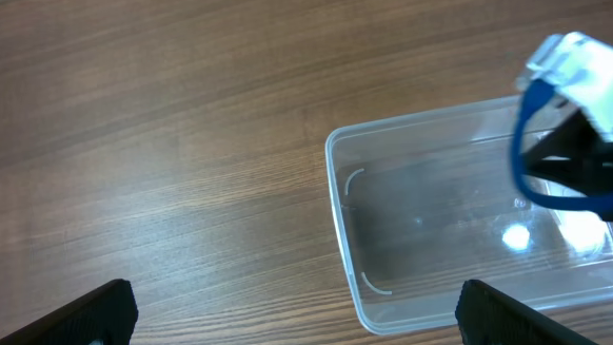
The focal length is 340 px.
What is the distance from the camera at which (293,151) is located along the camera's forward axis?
1.400ft

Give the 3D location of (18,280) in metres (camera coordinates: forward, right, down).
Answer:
(0.402, -0.349, 0.130)

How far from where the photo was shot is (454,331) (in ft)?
1.201

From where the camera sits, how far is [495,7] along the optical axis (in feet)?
1.526

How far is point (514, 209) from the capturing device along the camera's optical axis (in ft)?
1.298

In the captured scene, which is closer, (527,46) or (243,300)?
(243,300)

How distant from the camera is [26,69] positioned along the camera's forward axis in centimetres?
48.2

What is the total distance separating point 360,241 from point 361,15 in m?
0.306

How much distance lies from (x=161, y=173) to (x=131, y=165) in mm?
44

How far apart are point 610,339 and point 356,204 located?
295 mm

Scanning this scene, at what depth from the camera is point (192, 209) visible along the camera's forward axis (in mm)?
414

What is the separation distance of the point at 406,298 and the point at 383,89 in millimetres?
254

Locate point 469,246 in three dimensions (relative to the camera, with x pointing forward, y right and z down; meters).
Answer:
(0.388, 0.184, 0.083)

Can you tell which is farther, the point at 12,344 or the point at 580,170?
the point at 580,170

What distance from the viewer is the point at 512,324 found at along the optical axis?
7.3 cm

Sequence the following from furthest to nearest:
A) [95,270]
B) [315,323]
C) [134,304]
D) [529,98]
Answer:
[95,270]
[315,323]
[529,98]
[134,304]

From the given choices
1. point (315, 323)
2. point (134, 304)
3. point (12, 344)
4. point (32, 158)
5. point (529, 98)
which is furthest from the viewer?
point (32, 158)

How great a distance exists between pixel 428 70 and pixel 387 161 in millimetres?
137

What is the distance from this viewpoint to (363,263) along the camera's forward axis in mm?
388

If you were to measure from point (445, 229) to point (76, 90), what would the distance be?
0.518 meters

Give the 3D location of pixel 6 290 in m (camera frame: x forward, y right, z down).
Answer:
(0.399, -0.361, 0.142)

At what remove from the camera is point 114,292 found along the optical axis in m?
0.084

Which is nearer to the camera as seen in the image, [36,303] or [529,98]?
[529,98]
